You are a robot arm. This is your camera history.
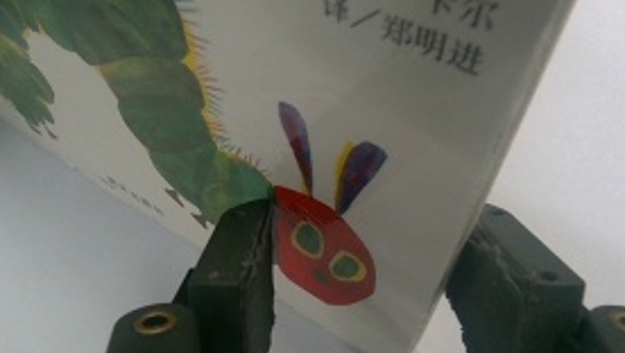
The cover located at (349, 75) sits 2.3 inches from the camera.
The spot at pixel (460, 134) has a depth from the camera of 2.2 inches.
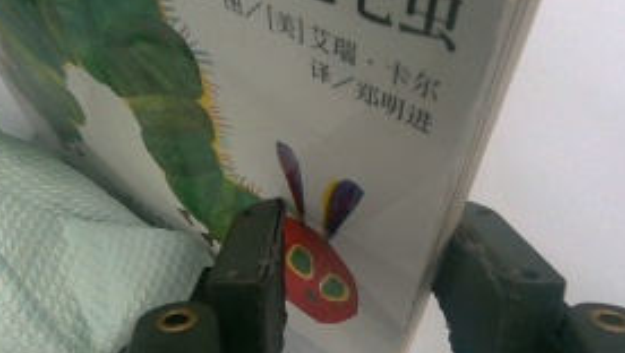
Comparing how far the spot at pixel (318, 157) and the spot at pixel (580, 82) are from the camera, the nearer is the spot at pixel (318, 157).
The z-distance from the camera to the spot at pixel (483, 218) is 3.4 inches.
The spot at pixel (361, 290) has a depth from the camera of 3.6 inches.
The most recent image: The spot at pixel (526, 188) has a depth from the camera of 7.3 inches.
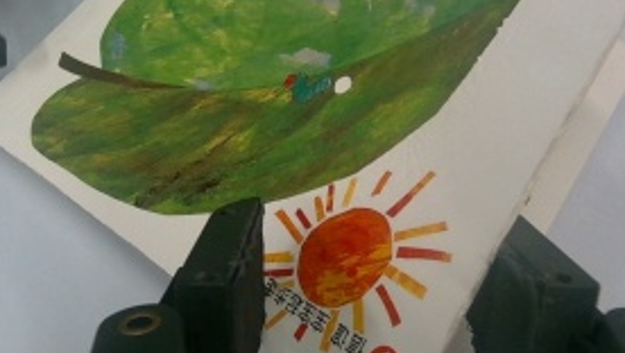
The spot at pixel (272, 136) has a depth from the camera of 5.1 inches.
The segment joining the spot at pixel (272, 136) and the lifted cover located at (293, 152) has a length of 0.4 inches.
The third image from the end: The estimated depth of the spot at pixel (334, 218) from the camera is 3.2 inches.
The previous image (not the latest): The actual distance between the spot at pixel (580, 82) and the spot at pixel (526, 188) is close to 3.0 inches.
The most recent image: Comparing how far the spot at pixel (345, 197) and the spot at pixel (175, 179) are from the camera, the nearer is the spot at pixel (345, 197).
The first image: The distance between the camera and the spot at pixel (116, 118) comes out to 4.3 inches.
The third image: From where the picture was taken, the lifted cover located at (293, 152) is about 4.8 inches away.
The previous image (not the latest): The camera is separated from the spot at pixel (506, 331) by 2.7 inches.
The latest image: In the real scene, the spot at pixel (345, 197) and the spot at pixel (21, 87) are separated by 5.9 inches, point to point.
